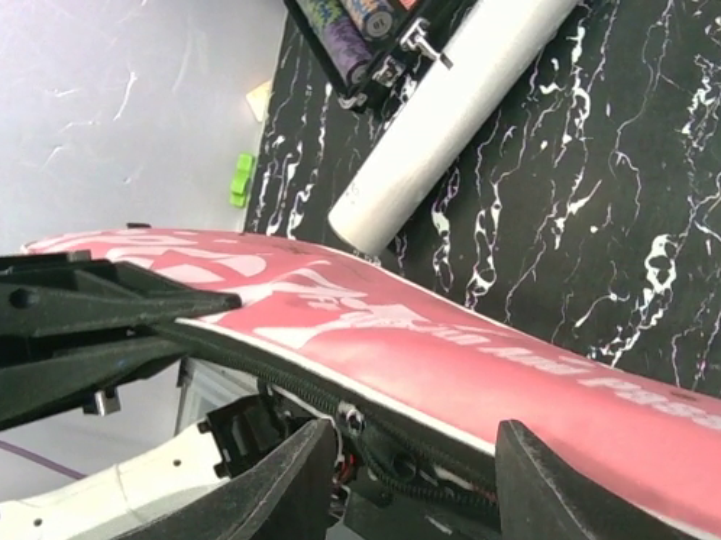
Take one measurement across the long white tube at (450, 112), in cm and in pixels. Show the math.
True span ≈ 6.4 cm
Edge pixels: (418, 86), (476, 132)
Span in pixels = √((476 − 418)² + (132 − 86)²) = 74 px
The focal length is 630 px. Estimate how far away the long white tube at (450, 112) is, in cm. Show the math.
Distance = focal length × true span / span in pixels = 630 × 6.4 / 74 = 54.5 cm
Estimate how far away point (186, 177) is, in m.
0.801
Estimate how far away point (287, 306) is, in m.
0.258
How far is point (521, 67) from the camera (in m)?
0.528
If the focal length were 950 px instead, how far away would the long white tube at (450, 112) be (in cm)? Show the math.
Distance = focal length × true span / span in pixels = 950 × 6.4 / 74 = 82.2 cm
